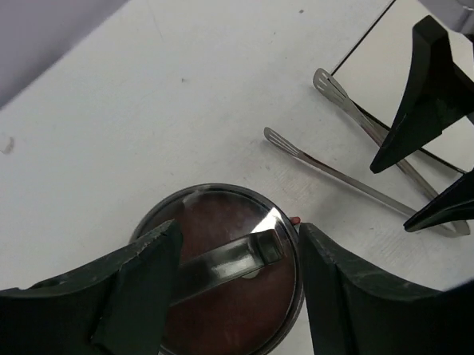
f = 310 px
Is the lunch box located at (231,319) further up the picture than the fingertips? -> No.
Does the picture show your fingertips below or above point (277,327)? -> The fingertips appear above point (277,327) in the picture.
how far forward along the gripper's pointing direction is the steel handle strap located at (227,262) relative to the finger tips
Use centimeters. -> 1.6 centimeters.
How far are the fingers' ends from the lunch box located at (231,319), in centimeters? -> Close to 11.3 centimeters.
